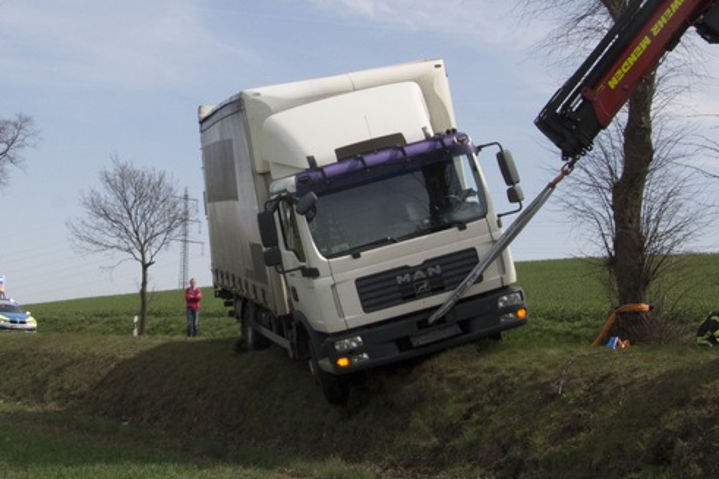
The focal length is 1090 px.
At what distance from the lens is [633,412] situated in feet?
31.1

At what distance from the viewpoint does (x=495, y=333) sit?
1237 centimetres

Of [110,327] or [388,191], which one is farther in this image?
[110,327]

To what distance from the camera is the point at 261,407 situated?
49.1 ft

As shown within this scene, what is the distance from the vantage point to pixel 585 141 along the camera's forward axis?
1140 cm

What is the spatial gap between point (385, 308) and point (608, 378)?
269 centimetres

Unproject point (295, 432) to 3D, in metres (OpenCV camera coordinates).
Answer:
(-0.81, 2.44, 13.81)

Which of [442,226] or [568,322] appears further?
[568,322]

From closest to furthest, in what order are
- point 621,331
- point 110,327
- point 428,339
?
1. point 428,339
2. point 621,331
3. point 110,327

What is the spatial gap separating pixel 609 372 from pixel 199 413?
7.48m

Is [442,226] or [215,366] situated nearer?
[442,226]

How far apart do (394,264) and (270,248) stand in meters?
1.52

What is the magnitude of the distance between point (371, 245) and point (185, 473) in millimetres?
3117

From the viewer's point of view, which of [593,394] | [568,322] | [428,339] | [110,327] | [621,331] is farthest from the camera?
[110,327]

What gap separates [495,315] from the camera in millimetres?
12221

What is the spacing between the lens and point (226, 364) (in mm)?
17356

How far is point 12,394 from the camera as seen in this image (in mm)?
22043

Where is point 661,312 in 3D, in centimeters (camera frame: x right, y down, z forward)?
(466, 113, 1680)

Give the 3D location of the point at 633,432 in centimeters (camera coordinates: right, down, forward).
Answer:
(232, 164, 920)

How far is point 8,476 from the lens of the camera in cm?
1082

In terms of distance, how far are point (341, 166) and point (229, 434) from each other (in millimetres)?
4696

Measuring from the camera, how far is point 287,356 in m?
16.2

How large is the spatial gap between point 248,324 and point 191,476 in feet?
21.9
